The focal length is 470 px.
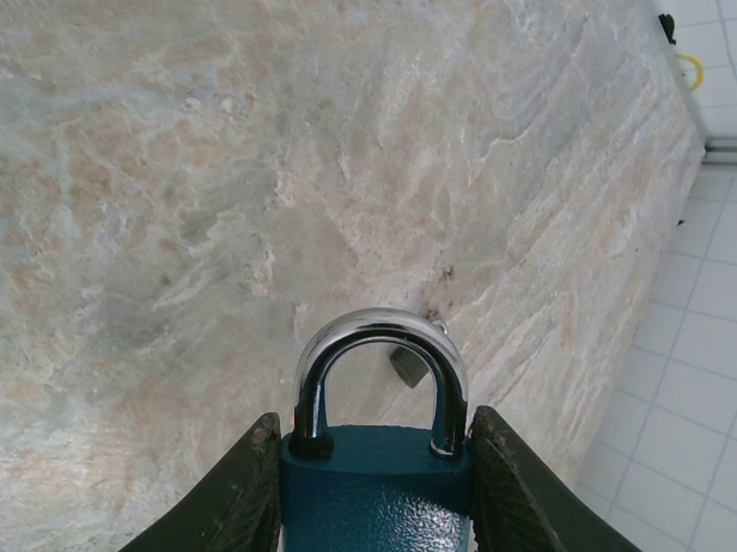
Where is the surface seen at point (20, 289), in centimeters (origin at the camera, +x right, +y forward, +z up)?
(-14.1, 18.7, -0.6)

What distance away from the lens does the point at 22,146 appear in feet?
0.583

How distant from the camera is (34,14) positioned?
171mm

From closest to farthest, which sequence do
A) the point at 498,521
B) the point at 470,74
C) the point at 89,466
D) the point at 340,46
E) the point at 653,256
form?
the point at 498,521 → the point at 89,466 → the point at 340,46 → the point at 470,74 → the point at 653,256

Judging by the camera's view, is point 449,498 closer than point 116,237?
Yes

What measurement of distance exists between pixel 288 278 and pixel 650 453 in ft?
1.939

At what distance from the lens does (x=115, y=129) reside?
0.195 meters

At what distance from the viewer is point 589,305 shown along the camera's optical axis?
49.9cm

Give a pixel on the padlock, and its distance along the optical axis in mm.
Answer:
[373,503], 85 mm

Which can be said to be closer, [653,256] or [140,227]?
[140,227]

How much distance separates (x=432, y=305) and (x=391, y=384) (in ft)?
0.209

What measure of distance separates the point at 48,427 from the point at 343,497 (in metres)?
0.184

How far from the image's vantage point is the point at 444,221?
331mm

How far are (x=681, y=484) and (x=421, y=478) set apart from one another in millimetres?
665

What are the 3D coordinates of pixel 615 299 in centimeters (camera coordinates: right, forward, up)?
(28.5, 53.8, -2.7)

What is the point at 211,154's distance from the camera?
22.2 centimetres

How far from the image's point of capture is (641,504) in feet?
1.975

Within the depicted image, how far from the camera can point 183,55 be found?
205 mm
